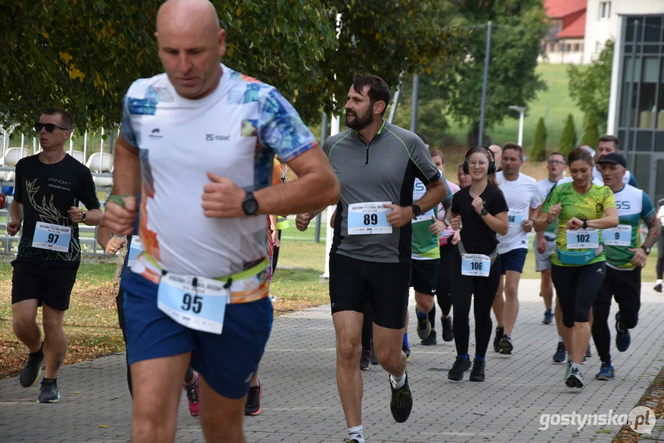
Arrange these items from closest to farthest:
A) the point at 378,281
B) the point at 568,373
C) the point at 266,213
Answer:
the point at 266,213 → the point at 378,281 → the point at 568,373

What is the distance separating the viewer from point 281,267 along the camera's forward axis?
106 feet

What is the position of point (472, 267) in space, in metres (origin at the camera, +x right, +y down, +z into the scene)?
(1.20, 0.40, 13.58)

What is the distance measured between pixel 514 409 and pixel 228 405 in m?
6.28

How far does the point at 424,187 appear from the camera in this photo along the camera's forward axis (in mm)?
15536

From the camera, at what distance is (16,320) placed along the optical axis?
1117 cm

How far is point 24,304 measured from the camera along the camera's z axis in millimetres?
11077

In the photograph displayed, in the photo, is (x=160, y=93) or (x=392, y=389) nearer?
(x=160, y=93)

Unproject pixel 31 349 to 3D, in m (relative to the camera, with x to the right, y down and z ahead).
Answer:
(-2.21, 0.94, 11.69)

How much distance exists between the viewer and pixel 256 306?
585cm

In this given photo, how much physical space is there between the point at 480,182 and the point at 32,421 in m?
5.13

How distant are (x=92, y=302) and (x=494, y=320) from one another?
542 centimetres

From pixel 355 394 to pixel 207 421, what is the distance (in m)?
3.51

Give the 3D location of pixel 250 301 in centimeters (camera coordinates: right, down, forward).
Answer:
(-30, 29, 581)

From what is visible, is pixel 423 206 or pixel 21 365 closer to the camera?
pixel 423 206

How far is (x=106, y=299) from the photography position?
21979 millimetres

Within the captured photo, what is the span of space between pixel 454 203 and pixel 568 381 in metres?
2.09

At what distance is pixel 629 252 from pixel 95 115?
593 centimetres

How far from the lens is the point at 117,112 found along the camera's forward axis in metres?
15.1

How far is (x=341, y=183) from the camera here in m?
10.2

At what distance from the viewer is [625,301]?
14603 mm

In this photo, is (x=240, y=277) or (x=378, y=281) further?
(x=378, y=281)

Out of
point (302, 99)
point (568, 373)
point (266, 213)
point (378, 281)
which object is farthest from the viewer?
point (302, 99)
